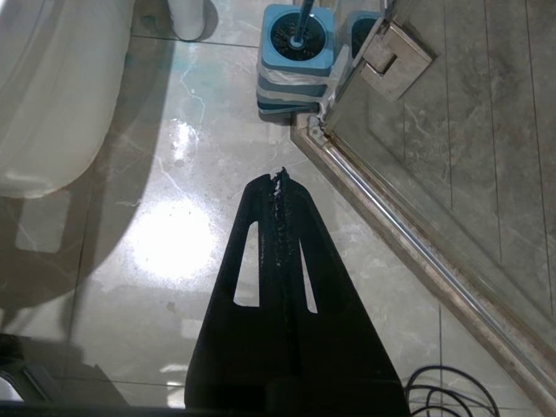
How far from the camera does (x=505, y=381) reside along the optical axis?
0.605m

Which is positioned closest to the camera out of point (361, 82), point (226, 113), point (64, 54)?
point (64, 54)

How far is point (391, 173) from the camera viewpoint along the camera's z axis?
0.553 m

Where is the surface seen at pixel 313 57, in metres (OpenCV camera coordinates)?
(0.047, -0.206, 0.547)

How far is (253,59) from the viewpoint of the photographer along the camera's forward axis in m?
0.710

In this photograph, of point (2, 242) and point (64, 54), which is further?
point (2, 242)

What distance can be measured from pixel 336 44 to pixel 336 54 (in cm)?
1.5

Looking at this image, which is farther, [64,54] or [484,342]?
[484,342]

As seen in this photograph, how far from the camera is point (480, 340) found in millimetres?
607

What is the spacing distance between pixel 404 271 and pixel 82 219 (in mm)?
516

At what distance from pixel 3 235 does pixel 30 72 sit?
16.52 inches

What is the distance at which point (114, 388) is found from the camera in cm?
55.9

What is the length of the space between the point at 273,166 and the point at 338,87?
0.179 metres

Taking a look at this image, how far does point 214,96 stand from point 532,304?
558 millimetres

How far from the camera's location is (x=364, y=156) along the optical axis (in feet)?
1.873

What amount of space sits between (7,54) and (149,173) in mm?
393

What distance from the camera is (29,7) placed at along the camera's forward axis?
0.255 meters

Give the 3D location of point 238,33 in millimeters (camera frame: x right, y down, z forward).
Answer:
(-75, -322, 721)

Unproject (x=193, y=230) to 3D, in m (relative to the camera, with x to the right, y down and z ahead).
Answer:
(-0.138, 0.035, 0.626)

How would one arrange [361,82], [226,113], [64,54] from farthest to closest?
[226,113] > [361,82] > [64,54]

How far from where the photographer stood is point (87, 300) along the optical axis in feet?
1.916

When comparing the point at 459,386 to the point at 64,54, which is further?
the point at 459,386

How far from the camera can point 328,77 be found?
555 millimetres
